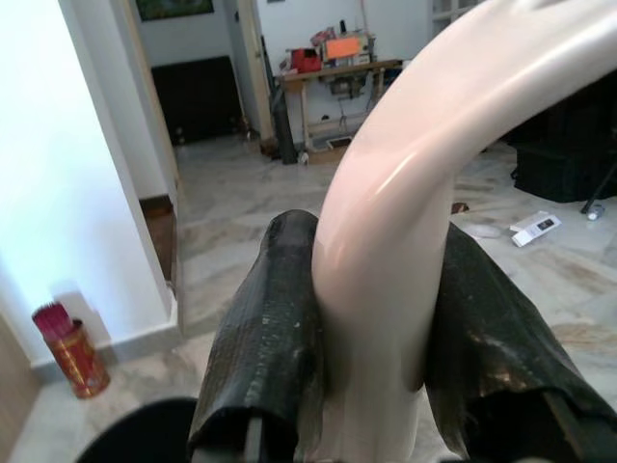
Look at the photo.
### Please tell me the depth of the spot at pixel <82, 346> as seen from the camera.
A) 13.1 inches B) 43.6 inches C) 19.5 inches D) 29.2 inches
B

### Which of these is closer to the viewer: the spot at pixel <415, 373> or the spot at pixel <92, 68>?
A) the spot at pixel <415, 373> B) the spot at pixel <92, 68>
A

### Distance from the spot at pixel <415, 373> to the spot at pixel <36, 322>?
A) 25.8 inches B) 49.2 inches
B

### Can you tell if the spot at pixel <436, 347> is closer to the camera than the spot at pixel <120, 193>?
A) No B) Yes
B

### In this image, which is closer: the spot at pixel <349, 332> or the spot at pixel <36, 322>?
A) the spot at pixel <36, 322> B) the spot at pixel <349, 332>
B

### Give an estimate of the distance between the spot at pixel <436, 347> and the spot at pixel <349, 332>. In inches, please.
0.6 inches

